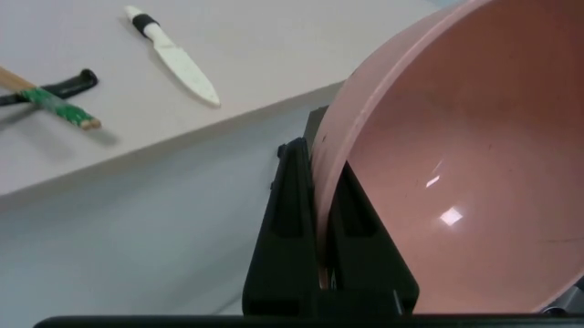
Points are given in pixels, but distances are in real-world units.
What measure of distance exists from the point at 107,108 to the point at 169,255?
22.0 cm

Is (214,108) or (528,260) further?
(214,108)

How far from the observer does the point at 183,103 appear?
305mm

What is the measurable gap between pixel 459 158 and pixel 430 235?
45mm

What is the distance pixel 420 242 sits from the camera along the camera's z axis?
0.163 m

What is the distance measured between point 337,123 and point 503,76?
0.098 m

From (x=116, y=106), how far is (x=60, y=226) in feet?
0.389

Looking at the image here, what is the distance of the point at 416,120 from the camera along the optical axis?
0.149m

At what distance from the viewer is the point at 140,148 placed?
256mm

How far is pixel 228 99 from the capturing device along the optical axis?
321 mm

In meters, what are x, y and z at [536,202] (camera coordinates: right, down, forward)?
(0.127, 0.019, 0.155)

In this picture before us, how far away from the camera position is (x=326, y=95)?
0.378 metres

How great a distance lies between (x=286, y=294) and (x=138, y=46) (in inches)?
15.59

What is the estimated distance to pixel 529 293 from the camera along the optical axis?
0.482 ft

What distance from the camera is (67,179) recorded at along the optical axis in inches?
8.99

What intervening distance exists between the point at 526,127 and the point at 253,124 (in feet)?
0.754

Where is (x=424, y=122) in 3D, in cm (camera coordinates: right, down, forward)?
(6.7, -2.2, 15.1)

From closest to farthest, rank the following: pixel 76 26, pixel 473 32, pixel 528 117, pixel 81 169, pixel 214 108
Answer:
pixel 473 32, pixel 528 117, pixel 81 169, pixel 214 108, pixel 76 26

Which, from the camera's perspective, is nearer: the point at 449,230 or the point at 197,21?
the point at 449,230

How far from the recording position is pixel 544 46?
4.88 inches

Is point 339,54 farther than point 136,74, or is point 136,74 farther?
point 339,54

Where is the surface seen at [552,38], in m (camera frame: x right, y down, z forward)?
(0.105, -0.052, 0.121)

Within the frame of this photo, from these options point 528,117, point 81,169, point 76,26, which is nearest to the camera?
point 528,117
